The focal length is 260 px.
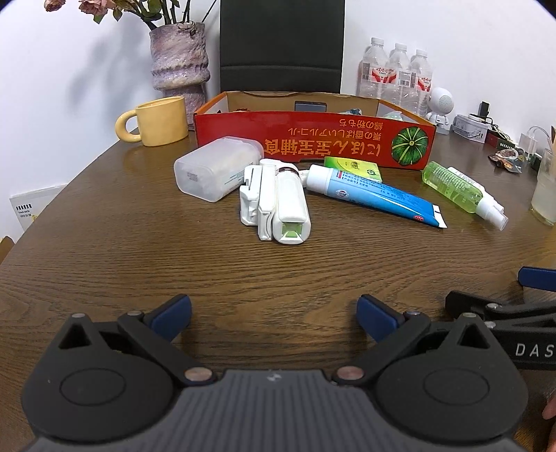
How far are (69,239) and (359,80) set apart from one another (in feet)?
2.279

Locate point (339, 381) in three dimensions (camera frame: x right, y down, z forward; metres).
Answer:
(0.016, 0.038, 0.058)

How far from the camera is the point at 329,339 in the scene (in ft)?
0.455

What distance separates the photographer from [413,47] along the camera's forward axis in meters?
0.492

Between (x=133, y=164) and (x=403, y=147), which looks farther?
(x=133, y=164)

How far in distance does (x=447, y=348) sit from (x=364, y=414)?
0.038 meters

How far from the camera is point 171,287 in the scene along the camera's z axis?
168 mm

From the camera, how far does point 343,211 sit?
0.797ft

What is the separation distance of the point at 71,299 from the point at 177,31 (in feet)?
1.665

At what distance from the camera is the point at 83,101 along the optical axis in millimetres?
515

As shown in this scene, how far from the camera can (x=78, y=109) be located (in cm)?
52.5

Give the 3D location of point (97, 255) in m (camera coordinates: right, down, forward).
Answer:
(-0.157, 0.017, 0.190)

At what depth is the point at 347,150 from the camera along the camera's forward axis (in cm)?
31.7

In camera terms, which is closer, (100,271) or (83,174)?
(100,271)

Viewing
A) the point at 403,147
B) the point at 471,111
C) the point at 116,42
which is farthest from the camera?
the point at 471,111

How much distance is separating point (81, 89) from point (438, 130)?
101.6 centimetres

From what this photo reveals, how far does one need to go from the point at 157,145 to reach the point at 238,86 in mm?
205

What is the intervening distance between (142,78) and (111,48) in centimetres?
14.2

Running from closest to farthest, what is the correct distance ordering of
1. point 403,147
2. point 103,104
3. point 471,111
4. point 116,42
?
point 403,147
point 116,42
point 103,104
point 471,111

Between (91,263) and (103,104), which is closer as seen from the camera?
(91,263)

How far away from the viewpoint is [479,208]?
22.8 centimetres

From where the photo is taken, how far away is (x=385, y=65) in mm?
499

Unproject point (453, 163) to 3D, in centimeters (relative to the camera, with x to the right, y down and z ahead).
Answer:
(32.7, -13.2, 38.3)
